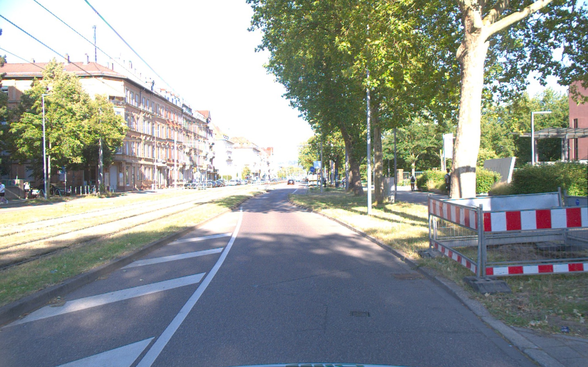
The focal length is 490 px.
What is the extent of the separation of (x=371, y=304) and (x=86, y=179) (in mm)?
76928

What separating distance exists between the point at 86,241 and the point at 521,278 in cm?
1060

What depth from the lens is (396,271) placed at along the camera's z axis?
865 centimetres

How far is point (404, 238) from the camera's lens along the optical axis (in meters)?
11.9

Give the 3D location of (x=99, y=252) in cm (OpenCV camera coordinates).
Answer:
(-430, 149, 1067)

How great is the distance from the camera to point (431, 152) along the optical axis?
7696cm

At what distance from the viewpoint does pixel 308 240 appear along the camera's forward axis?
1370cm

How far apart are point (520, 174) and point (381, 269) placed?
17.0 m

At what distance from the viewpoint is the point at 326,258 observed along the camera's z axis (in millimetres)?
10294

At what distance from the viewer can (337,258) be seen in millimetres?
10321

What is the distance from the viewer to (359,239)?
45.7 ft

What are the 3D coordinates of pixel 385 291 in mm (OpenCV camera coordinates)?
(1237, 1508, 7078)

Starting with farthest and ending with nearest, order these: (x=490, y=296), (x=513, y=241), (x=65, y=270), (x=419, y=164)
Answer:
(x=419, y=164) > (x=513, y=241) > (x=65, y=270) > (x=490, y=296)

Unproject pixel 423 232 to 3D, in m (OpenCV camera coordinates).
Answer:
(3.03, 1.21, 12.07)

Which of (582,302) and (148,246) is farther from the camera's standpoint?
(148,246)

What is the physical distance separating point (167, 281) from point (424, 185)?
122ft

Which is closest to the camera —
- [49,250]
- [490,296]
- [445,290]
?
[490,296]

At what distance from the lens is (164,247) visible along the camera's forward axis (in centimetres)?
1202

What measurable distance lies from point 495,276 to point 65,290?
5.88 meters

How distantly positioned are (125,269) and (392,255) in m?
5.41

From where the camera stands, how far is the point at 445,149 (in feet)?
214

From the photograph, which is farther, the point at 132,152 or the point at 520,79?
the point at 132,152

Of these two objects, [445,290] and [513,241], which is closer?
[445,290]
